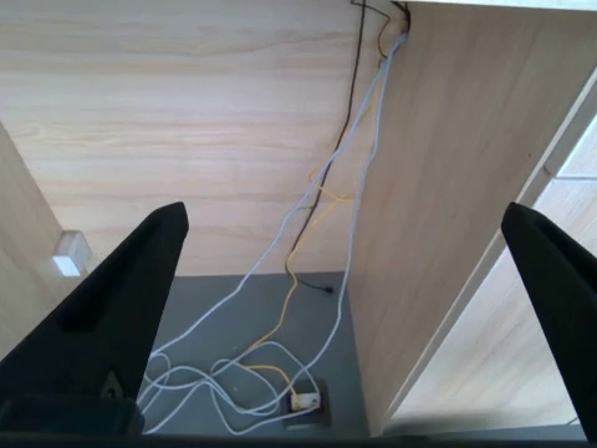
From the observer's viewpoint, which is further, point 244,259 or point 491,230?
point 244,259

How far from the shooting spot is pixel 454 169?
1.672ft

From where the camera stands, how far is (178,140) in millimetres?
852

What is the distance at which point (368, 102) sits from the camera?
77.1 cm

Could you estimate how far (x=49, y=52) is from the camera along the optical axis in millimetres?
723

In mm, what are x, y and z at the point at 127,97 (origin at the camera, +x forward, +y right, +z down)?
(784, -310, -229)

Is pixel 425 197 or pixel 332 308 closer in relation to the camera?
pixel 425 197

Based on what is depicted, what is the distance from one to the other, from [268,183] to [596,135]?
711 mm

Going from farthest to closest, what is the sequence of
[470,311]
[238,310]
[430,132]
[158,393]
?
[238,310]
[158,393]
[430,132]
[470,311]

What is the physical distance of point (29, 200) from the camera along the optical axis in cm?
87.7

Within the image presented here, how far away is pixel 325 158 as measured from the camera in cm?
89.3

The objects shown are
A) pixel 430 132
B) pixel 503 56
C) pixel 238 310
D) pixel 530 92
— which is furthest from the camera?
pixel 238 310

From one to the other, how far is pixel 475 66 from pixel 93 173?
77.1cm

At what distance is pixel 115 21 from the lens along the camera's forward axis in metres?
0.692

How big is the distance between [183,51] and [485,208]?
1.837ft

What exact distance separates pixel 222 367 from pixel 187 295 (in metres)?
0.225

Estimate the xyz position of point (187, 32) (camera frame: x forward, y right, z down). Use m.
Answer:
(0.706, -0.182, -0.313)

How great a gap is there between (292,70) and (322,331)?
24.95 inches

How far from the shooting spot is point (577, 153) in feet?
0.975

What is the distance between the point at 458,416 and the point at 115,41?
34.98 inches

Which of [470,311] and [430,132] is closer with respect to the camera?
[470,311]

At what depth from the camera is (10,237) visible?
820 mm

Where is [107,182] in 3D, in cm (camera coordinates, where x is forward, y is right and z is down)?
(92.2, -40.8, -8.8)
